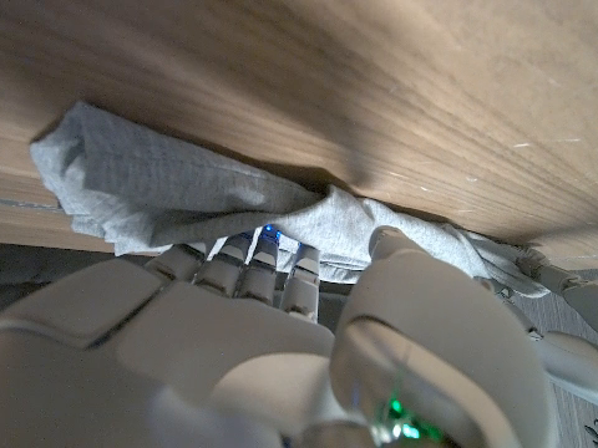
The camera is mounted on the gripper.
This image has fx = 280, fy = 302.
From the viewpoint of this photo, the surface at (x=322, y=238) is 5.5 inches away.
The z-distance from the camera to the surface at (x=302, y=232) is 5.3 inches.
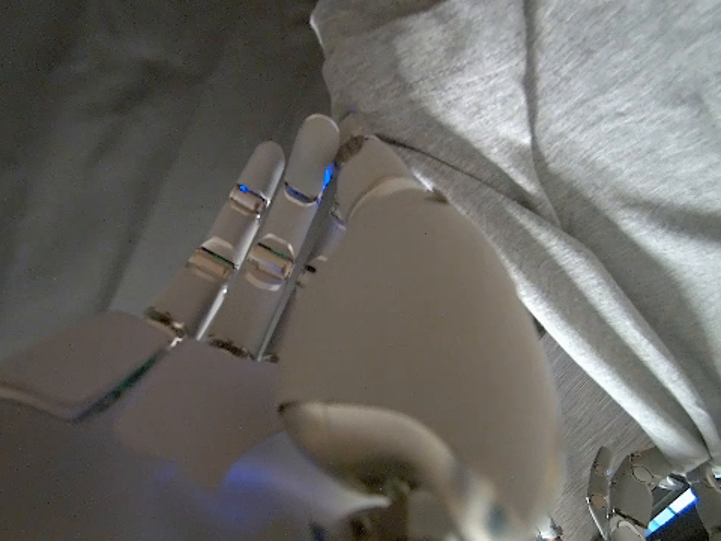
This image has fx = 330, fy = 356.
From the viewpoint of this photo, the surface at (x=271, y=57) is 14.1 inches away.
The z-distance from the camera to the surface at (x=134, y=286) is 14.8 inches.
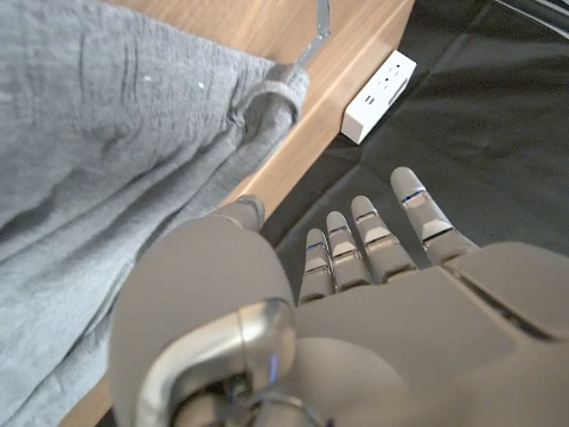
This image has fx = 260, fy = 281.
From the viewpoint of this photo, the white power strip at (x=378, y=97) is 19.3 inches away.
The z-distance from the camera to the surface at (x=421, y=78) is 22.2 inches.
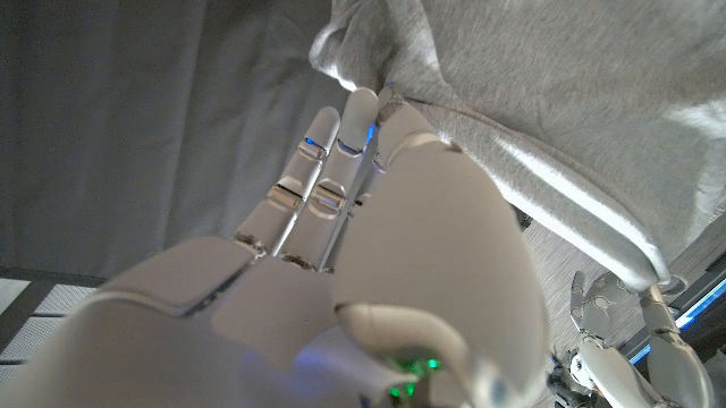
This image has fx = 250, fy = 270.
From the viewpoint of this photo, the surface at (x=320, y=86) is 22.2 inches away.
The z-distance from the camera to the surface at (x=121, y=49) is 17.8 inches.
